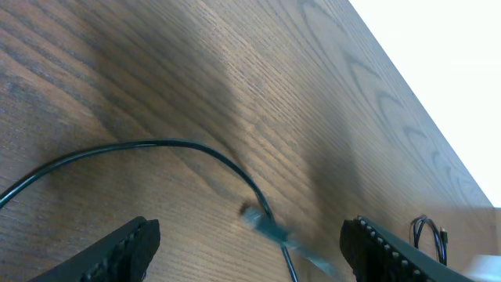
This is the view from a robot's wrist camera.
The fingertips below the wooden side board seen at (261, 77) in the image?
yes

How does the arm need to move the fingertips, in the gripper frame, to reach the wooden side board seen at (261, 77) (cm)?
right 0.9, up 1.8, forward 18.0

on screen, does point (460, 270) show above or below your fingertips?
below

